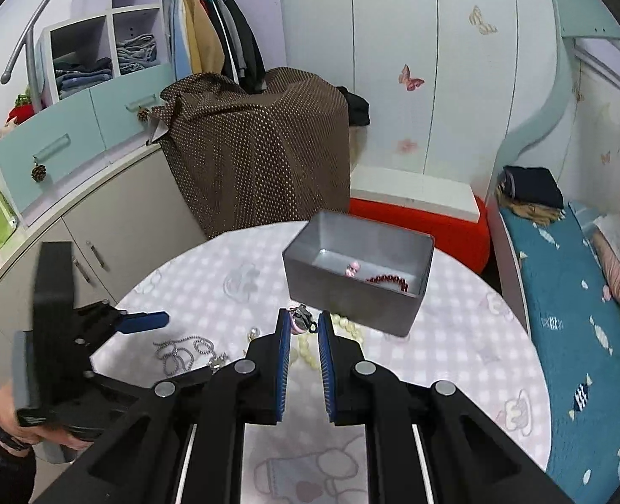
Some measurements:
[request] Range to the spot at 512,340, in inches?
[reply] 8.8 inches.
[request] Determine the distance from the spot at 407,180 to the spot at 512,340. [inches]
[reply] 42.9 inches.
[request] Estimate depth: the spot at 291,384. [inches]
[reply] 8.8 inches.
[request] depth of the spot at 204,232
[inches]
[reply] 40.5 inches.
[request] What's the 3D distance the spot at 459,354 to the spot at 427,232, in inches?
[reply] 36.9 inches.
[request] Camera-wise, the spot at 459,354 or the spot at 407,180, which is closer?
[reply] The spot at 459,354.
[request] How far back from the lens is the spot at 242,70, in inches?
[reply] 37.9 inches.
